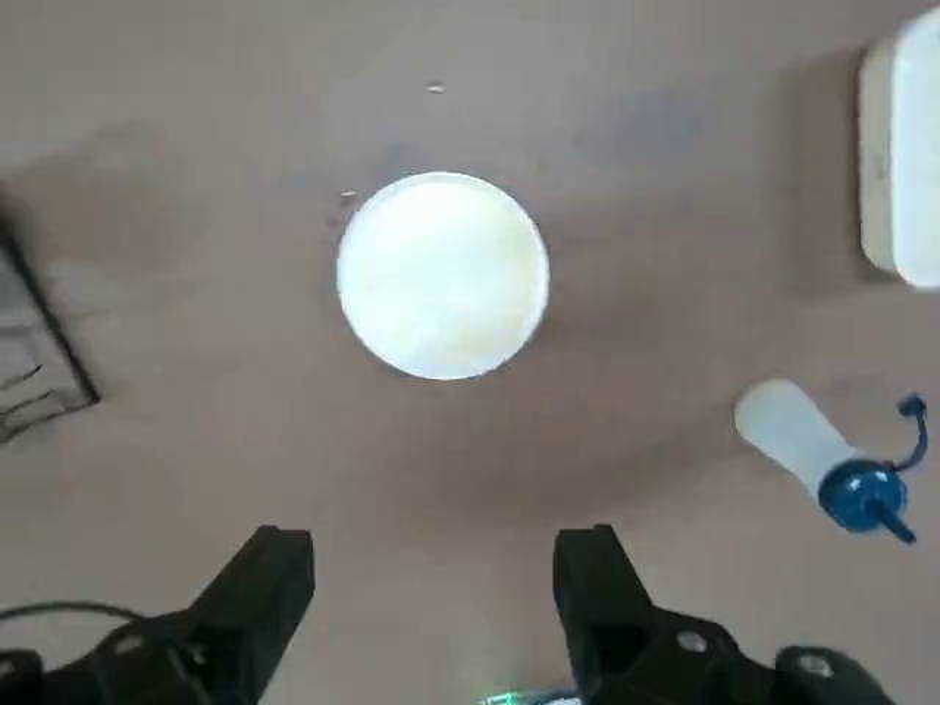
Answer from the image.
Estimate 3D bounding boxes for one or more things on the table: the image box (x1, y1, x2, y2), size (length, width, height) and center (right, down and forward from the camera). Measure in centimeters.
- clear bottle with blue cap: [736, 379, 928, 543], [10.0, 6.1, 16.6], [29.1, 5.8, 46.1] cm
- white plastic container: [336, 172, 549, 380], [18.1, 17.8, 1.9], [-2.4, -6.6, 51.0] cm

